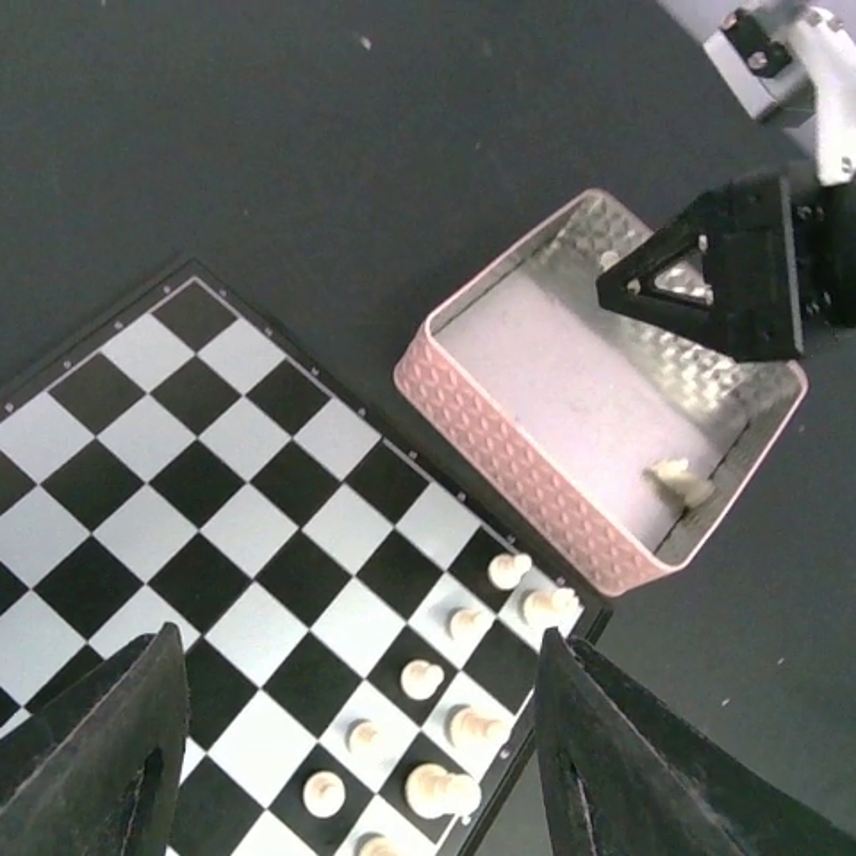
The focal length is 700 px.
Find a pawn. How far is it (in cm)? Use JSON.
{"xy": [437, 792], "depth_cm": 27.6}
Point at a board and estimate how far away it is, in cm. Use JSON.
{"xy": [184, 477], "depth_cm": 31.5}
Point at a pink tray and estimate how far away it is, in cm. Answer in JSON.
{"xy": [557, 393], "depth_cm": 40.5}
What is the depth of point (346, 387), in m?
0.35
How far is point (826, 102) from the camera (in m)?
0.23
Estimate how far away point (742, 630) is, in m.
0.38
